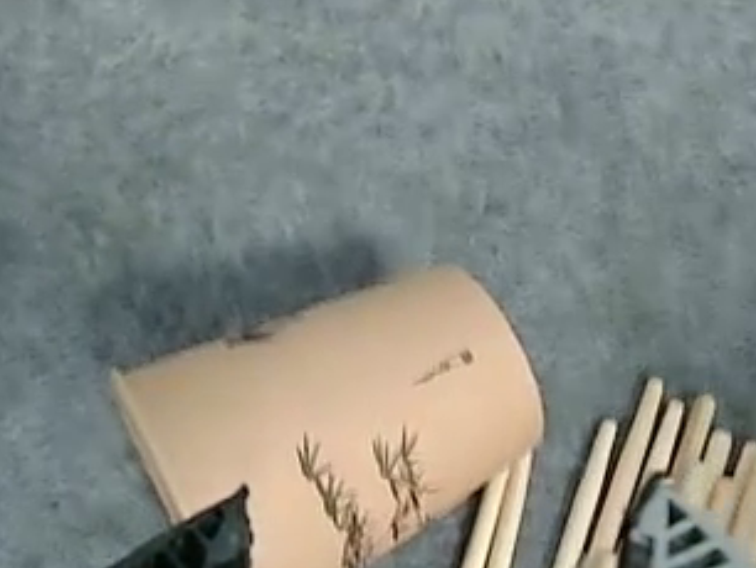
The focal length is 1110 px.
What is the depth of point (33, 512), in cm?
30.5
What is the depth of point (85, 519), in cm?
30.2
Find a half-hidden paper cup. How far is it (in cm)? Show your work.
Position in the image: (361, 411)
Endpoints: (171, 517), (493, 302)
Apparent size = sqrt((493 - 171)^2 + (517 - 302)^2) = 387 px
Physical size: about 8.9 cm
Distance = focal length * physical size / apparent size = 1110 * 8.9 / 387 = 25.5 cm
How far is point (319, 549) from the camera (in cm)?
24.2
